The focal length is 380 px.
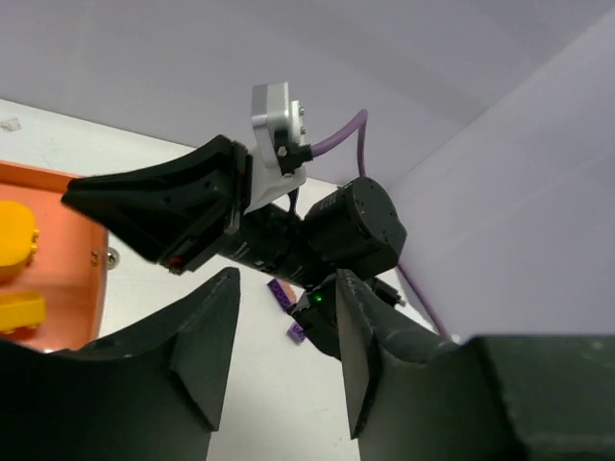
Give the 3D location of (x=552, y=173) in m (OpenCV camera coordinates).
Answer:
(0.529, -0.128, 0.785)

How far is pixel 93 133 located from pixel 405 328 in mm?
724

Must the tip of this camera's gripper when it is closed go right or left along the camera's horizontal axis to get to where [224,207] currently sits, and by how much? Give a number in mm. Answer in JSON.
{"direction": "left", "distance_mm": 45}

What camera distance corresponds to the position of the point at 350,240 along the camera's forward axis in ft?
0.914

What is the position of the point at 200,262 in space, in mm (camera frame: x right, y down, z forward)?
(-76, 22, 289)

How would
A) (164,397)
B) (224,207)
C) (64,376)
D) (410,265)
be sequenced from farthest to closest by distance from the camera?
1. (410,265)
2. (224,207)
3. (164,397)
4. (64,376)

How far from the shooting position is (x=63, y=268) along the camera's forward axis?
0.350 metres

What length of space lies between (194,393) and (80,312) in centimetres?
30.3

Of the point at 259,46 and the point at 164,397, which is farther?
the point at 259,46

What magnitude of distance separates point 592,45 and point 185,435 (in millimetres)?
1009

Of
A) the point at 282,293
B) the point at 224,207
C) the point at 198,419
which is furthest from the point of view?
the point at 282,293

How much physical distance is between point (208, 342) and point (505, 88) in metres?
0.960

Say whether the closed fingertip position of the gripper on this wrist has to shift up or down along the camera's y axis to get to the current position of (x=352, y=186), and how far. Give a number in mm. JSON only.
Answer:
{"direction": "up", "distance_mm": 51}

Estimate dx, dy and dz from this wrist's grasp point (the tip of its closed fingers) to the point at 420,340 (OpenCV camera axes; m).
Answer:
(0.030, 0.005, -0.073)

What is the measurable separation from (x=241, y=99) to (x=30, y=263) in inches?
19.06

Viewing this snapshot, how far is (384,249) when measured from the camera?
0.281m

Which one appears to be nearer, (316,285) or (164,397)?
(164,397)

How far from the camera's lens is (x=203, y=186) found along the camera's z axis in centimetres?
25.0

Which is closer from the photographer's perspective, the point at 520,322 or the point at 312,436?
the point at 312,436

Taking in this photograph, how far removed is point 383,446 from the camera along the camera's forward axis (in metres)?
0.074

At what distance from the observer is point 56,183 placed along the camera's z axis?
1.248ft

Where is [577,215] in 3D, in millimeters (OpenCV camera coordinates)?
(551, -37, 742)

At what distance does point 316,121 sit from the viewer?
2.625 ft

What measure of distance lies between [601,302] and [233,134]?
0.779 meters

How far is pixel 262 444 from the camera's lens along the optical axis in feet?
1.841

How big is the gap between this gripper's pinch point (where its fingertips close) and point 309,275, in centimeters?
17.8

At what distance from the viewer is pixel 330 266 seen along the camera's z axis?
31.1 cm
